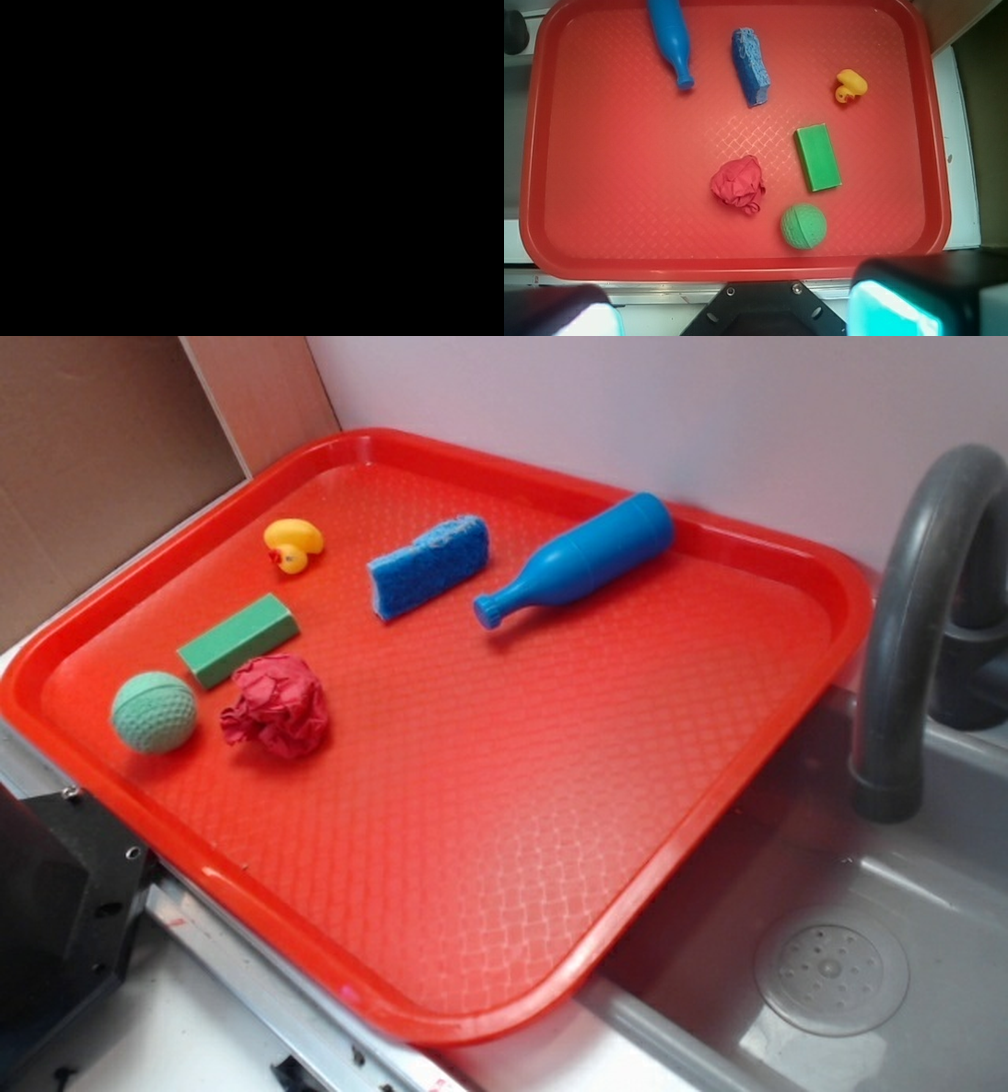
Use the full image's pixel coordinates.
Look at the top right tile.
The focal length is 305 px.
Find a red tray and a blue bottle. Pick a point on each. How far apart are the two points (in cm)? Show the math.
Red tray: pixel (633, 224), depth: about 29.0 cm
Blue bottle: pixel (669, 32), depth: about 28.7 cm
Difference across the image: about 18.7 cm
Depth difference = 29.0 - 28.7 = 0.3 cm
Total distance = sqrt(difference across the image^2 + depth difference^2) = sqrt(18.7^2 + 0.3^2) = 18.7 cm
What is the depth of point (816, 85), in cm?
31.1
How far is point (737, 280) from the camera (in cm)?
27.4
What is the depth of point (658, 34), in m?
0.29
